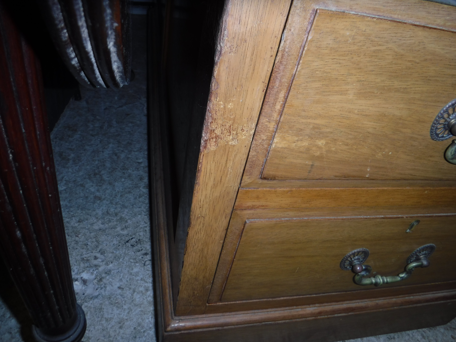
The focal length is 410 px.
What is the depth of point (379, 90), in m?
0.390
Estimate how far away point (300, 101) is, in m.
0.386
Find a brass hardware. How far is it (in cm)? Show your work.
Position in the image: (378, 279)
Edge pixels: (342, 269), (427, 260)
Size in the image = √((427 − 342)² + (269 − 260)²) = 85 px
Real size ≈ 12.0 cm
Depth = focal length × real size ÷ size in the image = 410 × 12.0 ÷ 85 = 57.9 cm
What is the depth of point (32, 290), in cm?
45.2
